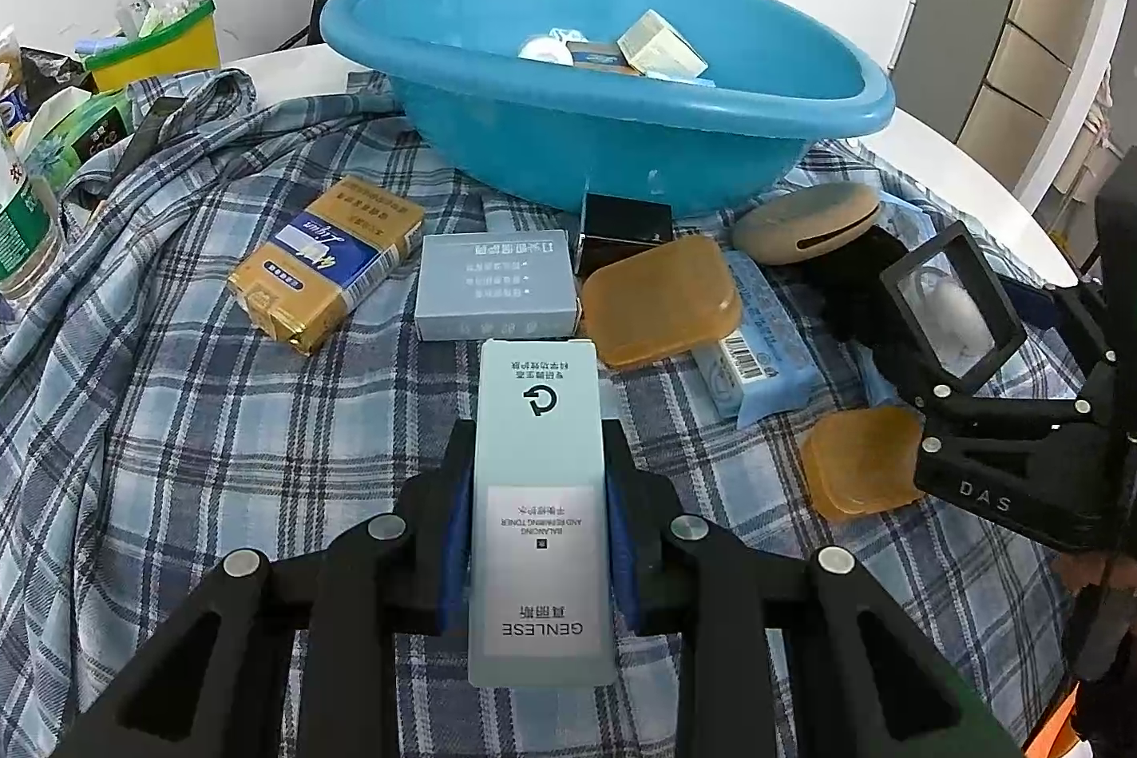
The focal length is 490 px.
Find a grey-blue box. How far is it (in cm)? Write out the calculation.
Location: (494, 287)
Edge pixels: (417, 289), (574, 283)
Size in the image = sqrt((574 - 417)^2 + (289 - 283)^2) = 157 px
Physical size ≈ 6.3 cm
Depth = focal length * physical size / size in the image = 490 * 6.3 / 157 = 19.7 cm
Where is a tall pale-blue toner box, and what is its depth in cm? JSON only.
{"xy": [538, 383], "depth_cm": 11.1}
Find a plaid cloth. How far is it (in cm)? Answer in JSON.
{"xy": [139, 407], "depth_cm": 16.3}
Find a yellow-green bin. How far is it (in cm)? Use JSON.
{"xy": [155, 48], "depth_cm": 28.8}
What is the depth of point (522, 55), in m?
0.307
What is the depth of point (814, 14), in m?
1.296
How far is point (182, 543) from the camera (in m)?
0.130
